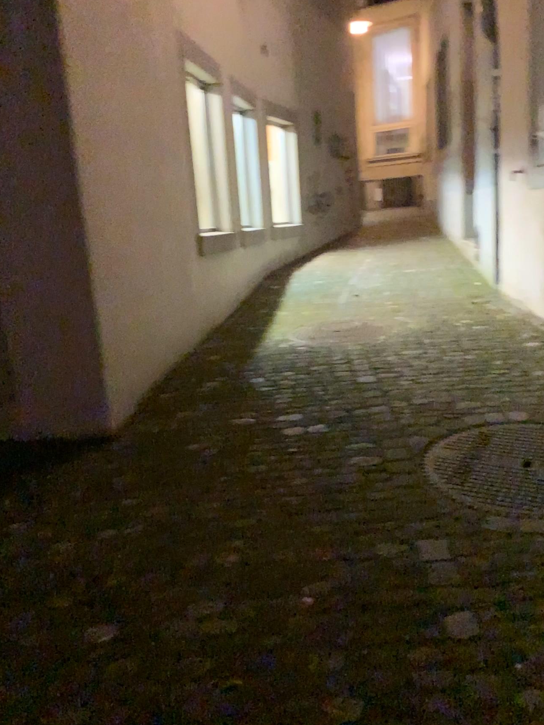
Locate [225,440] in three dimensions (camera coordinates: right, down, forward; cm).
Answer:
(-20, 34, 296)

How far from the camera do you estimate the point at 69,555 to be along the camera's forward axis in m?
2.21

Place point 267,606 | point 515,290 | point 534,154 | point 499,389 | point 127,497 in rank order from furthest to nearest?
1. point 515,290
2. point 534,154
3. point 499,389
4. point 127,497
5. point 267,606

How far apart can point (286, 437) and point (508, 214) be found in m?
2.83

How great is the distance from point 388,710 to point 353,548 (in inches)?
24.2

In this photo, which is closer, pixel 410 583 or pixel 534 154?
pixel 410 583

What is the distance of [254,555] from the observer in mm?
2105

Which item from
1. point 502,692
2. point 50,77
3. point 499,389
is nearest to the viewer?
point 502,692

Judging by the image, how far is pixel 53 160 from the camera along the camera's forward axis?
9.61 ft

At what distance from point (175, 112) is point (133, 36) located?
25.2 inches

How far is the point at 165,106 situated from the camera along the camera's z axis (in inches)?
159

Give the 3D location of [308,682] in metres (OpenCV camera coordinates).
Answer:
(0.08, 0.74, 1.56)

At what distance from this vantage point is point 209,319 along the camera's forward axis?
195 inches

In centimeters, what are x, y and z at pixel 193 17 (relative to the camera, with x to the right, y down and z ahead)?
(-56, -247, 481)

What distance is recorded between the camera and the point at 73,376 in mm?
3145

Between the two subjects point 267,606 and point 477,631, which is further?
point 267,606

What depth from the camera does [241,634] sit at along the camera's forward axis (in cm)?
175

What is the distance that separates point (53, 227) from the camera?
3.00 m

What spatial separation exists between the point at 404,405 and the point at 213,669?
172cm

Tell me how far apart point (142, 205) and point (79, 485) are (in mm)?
1662

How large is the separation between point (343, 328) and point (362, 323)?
0.19 metres

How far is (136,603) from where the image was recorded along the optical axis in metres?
1.94

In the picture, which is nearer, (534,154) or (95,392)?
(95,392)
